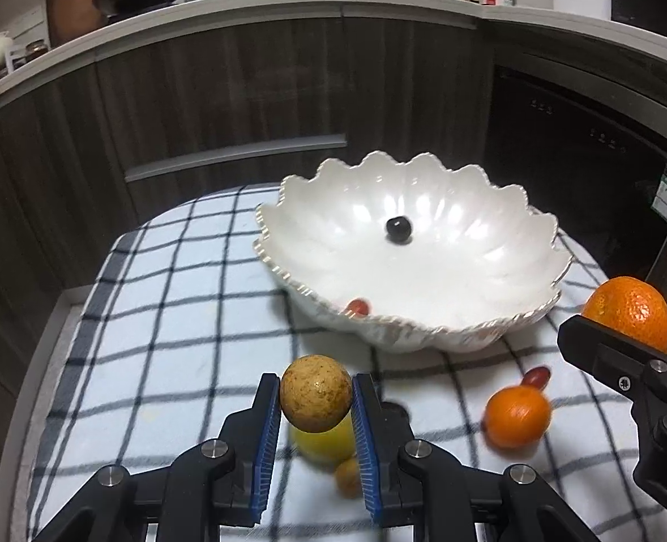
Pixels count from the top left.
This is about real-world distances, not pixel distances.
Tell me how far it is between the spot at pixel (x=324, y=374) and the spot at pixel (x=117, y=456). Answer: 0.190 m
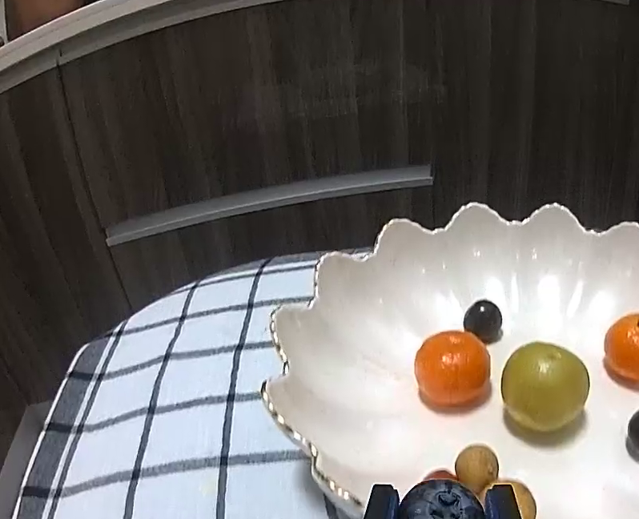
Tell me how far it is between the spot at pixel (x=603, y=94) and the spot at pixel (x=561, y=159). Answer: 0.150 m
